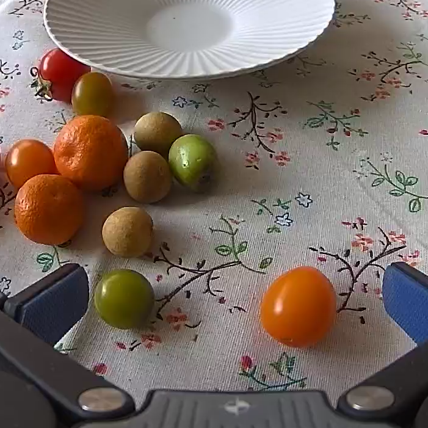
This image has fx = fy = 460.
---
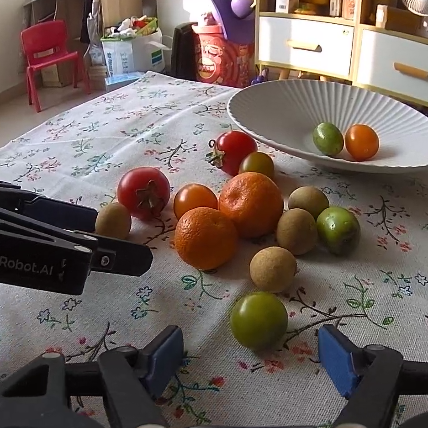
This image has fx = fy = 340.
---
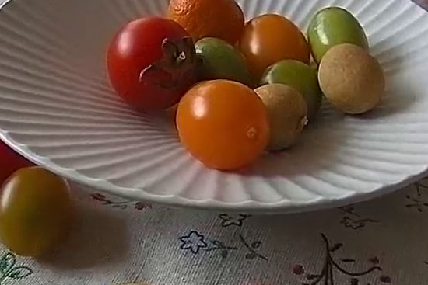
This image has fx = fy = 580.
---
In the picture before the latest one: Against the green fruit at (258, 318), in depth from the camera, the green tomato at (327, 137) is farther.
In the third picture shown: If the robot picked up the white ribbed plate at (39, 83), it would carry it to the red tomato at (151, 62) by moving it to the right in the frame.
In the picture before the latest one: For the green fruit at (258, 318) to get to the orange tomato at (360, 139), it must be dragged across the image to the right.
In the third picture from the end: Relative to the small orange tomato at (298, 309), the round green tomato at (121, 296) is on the left in the image.
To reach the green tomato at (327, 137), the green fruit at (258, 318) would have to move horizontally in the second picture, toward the right.
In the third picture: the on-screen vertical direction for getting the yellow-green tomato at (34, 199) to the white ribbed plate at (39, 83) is up
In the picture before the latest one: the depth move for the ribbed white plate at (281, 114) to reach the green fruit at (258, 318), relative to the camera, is closer
